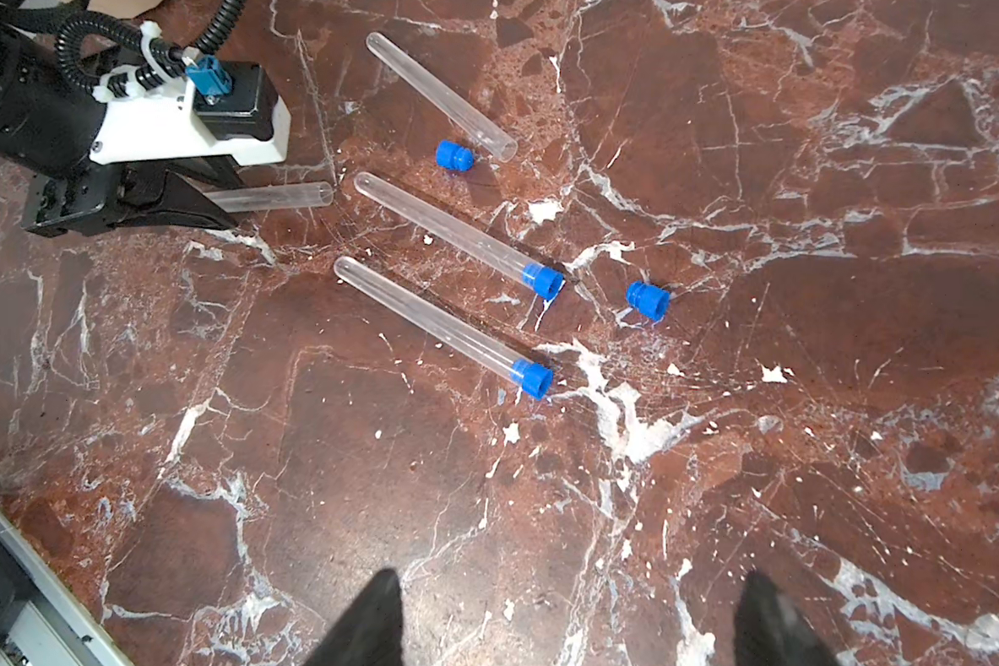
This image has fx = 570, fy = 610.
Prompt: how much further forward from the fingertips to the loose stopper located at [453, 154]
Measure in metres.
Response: 0.293 m.

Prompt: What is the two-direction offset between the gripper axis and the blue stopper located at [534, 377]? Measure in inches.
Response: In the gripper's own frame, pointing the fingers straight at the blue stopper located at [534, 377] calls for a shift of 0.7 in left and 3.9 in down.

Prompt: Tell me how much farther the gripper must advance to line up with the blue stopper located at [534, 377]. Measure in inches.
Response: Around 7.5 in to go.

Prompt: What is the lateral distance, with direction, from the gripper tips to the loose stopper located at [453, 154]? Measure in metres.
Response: It comes to 0.074 m left.

